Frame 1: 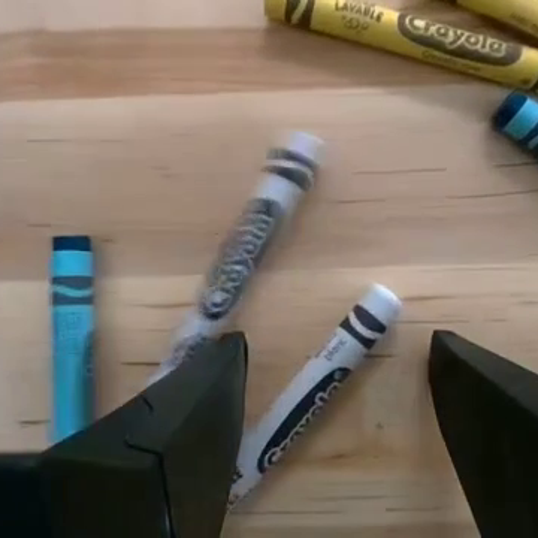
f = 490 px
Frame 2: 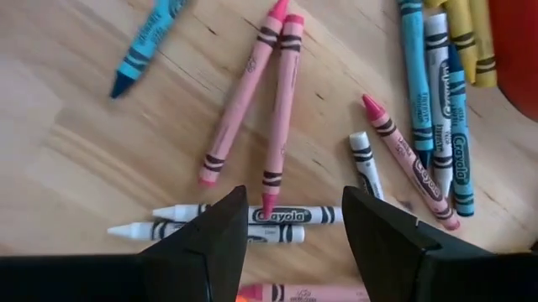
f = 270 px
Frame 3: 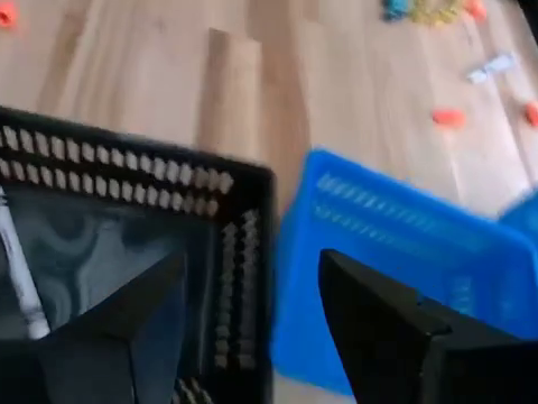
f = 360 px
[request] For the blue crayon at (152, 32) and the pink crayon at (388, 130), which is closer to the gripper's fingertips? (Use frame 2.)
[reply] the pink crayon
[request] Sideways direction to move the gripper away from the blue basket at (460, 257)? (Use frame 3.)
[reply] left
